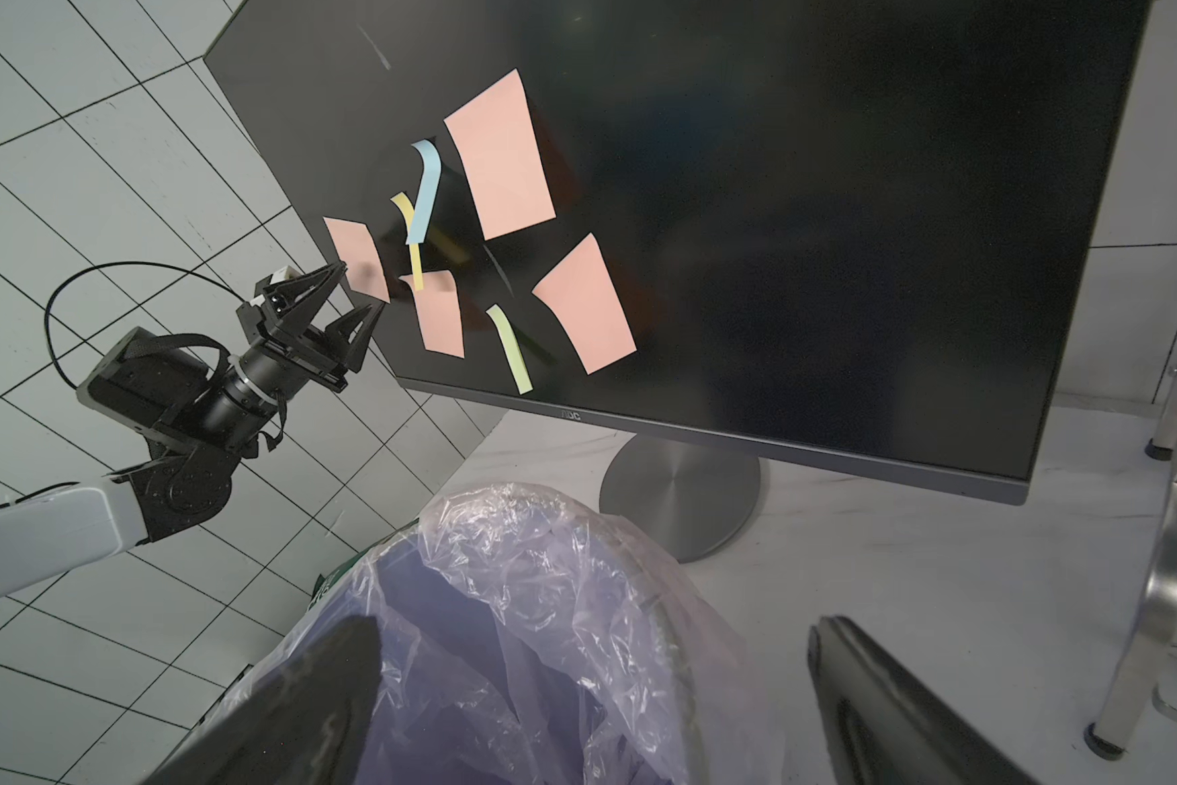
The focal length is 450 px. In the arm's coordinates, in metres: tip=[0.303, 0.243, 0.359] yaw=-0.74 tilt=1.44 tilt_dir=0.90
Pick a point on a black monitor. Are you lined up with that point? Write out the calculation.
Black monitor: pixel (823, 156)
Where the gripper would land if lowered vertically: (699, 762)
Error right in the image ≈ 0.110 m
Error up in the image ≈ 0.163 m
Image right, in the arm's axes = (cos(yaw), sin(yaw)) = (cos(-0.74), sin(-0.74)) = (0.738, -0.674)
Image up, in the arm's axes = (-sin(yaw), cos(yaw)) = (0.674, 0.738)
Move = error right · image right + error up · image up = 0.110 · (0.738, -0.674) + 0.163 · (0.674, 0.738) = (0.191, 0.046) m
New position = tip + move = (0.303, 0.243) + (0.191, 0.046) = (0.494, 0.289) m
Length of the move = √(0.191² + 0.046²) = 0.196 m
Lined up (within 0.02 m)? 0.196 ≥ 0.02, so no
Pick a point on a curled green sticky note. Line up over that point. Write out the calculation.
Curled green sticky note: pixel (496, 312)
Where the gripper would land if lowered vertically: (699, 762)
Error right in the image ≈ -0.122 m
Error up in the image ≈ 0.310 m
Image right, in the arm's axes = (cos(yaw), sin(yaw)) = (cos(-0.74), sin(-0.74)) = (0.738, -0.674)
Image up, in the arm's axes = (-sin(yaw), cos(yaw)) = (0.674, 0.738)
Move = error right · image right + error up · image up = -0.122 · (0.738, -0.674) + 0.310 · (0.674, 0.738) = (0.119, 0.311) m
New position = tip + move = (0.303, 0.243) + (0.119, 0.311) = (0.422, 0.554) m
Length of the move = √(0.119² + 0.311²) = 0.333 m
Lined up already (within 0.02 m)? 0.333 ≥ 0.02, so no
